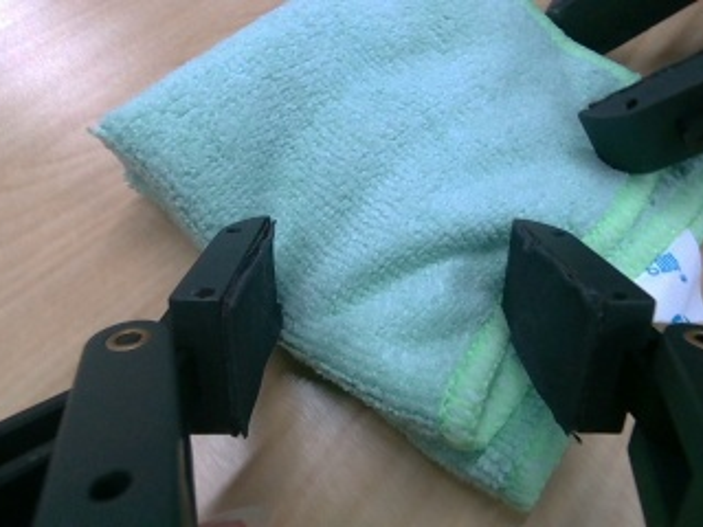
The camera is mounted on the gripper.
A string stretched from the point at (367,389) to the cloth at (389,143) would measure 0.055 meters.
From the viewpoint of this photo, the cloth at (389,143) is 0.108 meters away.
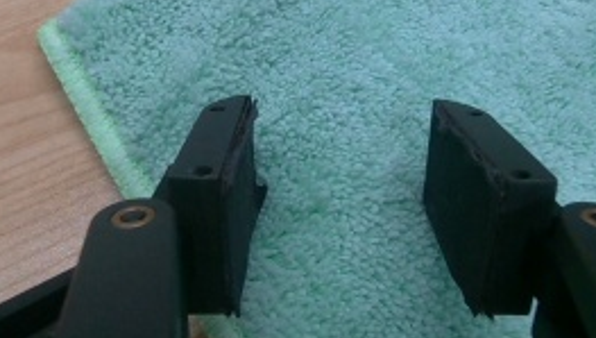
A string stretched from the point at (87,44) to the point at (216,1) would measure 0.031 meters.
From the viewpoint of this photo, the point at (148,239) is 0.067 meters away.
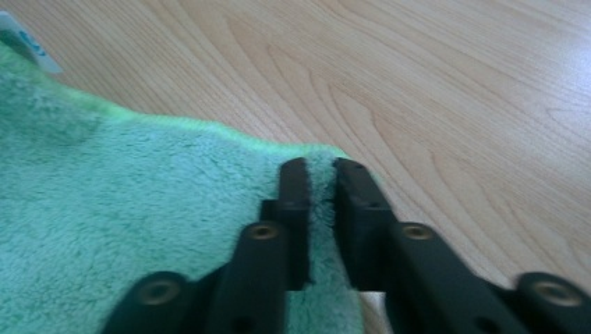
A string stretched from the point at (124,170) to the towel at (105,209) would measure 0.014 meters.
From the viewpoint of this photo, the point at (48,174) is 0.100 meters away.
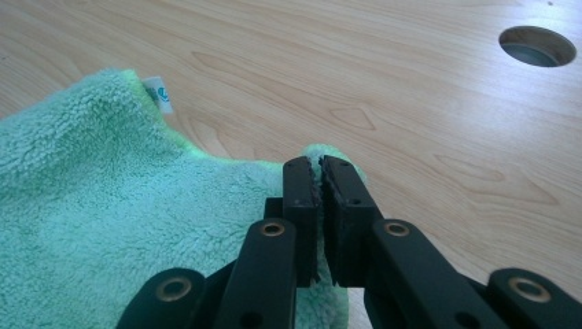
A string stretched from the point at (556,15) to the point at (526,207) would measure 0.190 meters.
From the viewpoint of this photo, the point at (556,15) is 0.238 meters away.
